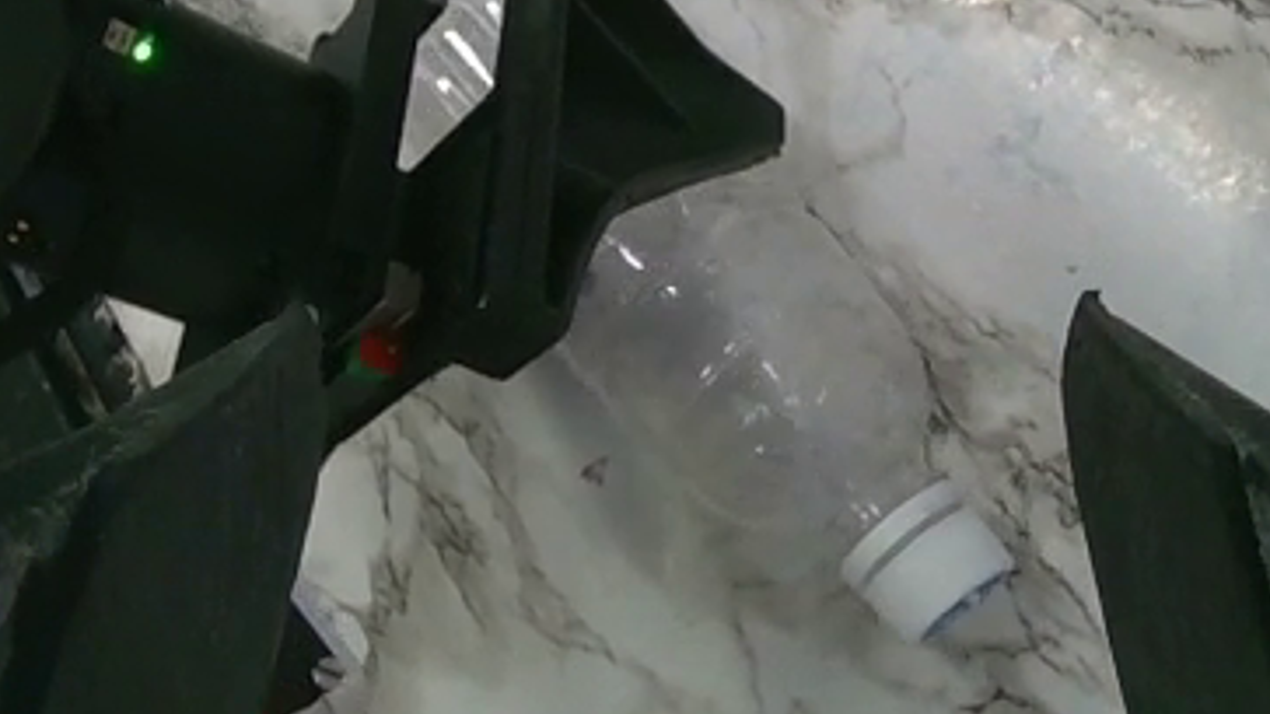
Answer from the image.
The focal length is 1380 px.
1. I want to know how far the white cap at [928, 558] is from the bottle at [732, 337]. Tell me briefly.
As the crow flies, the white cap at [928, 558] to the bottle at [732, 337] is 3.1 in.
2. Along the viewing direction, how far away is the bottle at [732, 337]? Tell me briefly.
Seen from the camera, the bottle at [732, 337] lies at a depth of 14.2 in.
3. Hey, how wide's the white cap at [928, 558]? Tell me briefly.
Measured across, the white cap at [928, 558] comes to 1.3 in.
